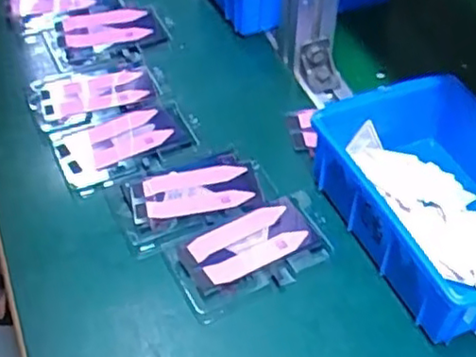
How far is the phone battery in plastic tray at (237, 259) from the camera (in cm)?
50.1
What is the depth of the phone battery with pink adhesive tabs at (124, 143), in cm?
57.2
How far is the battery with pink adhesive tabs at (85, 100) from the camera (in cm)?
61.3
